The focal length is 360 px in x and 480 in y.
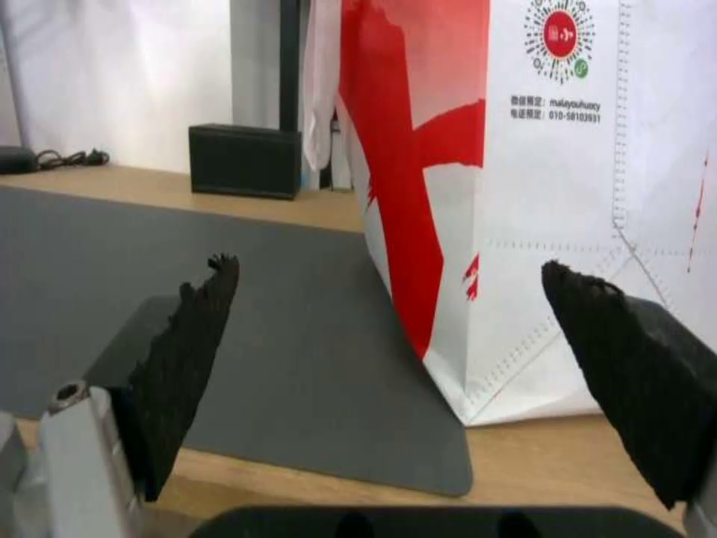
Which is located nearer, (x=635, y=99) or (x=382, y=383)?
(x=635, y=99)

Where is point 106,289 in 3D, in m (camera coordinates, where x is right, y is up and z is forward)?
(-0.282, -0.018, 0.406)

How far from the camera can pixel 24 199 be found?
1.982ft

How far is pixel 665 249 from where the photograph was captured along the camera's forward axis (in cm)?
24.9

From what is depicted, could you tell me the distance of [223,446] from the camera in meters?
0.255

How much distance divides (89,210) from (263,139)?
1.000ft

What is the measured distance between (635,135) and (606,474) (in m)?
0.168

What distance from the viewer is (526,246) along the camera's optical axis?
240 mm

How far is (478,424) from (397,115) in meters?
0.176

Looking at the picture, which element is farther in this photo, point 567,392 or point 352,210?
point 352,210

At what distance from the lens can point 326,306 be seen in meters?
0.423

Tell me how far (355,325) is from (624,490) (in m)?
0.248

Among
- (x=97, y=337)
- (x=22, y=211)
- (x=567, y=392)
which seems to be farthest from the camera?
(x=22, y=211)

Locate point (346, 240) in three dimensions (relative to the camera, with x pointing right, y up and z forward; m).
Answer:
(-0.020, 0.034, 0.603)

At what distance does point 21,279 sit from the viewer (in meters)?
0.403

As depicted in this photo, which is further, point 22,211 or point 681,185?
point 22,211

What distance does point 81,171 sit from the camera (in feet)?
2.596

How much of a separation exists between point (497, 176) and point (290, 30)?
821 mm

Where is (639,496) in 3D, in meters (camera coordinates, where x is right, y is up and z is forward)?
(0.177, -0.108, 0.227)

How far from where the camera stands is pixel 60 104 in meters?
0.871

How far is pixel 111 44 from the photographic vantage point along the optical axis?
0.825 m

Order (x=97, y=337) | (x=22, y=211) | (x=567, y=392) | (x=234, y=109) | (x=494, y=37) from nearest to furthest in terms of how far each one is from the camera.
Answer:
(x=494, y=37) → (x=567, y=392) → (x=97, y=337) → (x=22, y=211) → (x=234, y=109)

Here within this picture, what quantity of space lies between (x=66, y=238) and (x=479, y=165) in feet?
1.815
